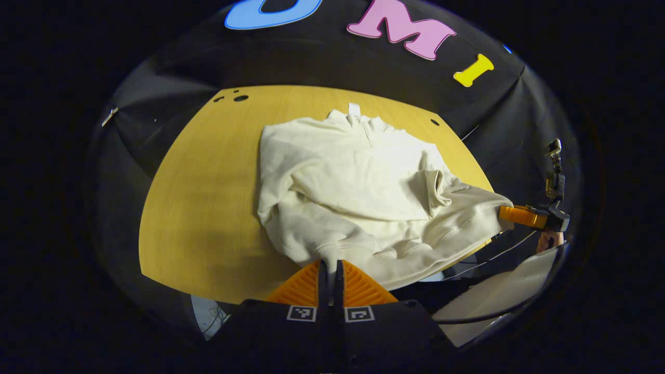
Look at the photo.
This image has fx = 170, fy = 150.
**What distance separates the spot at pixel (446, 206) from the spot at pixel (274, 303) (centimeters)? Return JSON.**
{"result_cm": 34.9}

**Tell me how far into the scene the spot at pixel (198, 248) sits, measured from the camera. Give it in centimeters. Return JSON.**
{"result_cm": 20.4}

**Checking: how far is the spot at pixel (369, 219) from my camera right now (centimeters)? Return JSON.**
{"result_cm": 26.7}

